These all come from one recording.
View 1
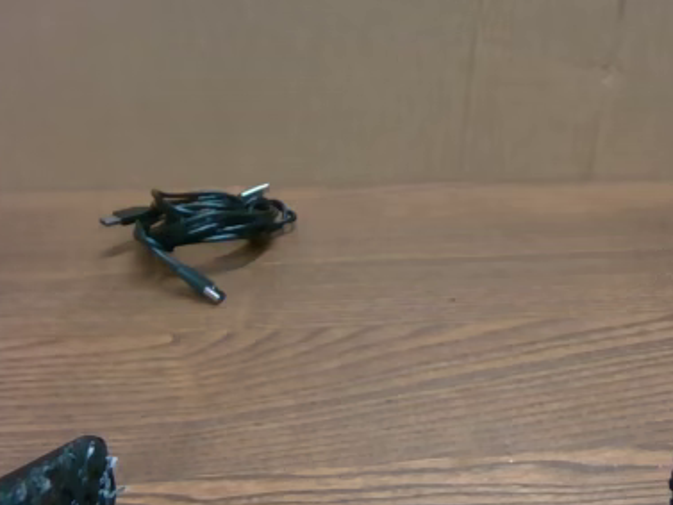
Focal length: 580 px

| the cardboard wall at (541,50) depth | 559 mm. |
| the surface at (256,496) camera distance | 286 mm. |
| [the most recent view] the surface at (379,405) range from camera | 335 mm. |
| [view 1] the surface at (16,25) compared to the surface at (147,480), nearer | The surface at (147,480). |
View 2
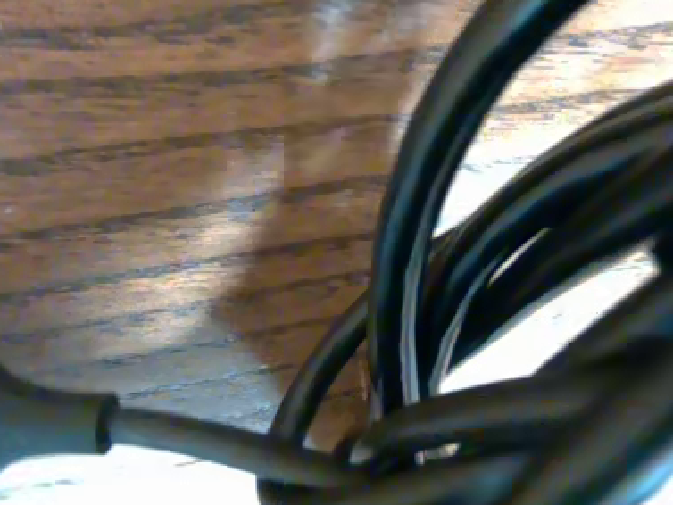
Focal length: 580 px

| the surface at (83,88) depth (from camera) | 63 mm. |
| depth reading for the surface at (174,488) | 90 mm. |
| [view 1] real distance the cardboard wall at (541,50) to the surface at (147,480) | 505 mm. |
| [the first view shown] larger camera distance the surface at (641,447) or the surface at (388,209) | The surface at (388,209). |
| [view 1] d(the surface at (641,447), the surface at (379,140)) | 393 mm. |
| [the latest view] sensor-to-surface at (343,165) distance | 73 mm. |
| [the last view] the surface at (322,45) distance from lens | 66 mm. |
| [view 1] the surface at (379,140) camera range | 598 mm. |
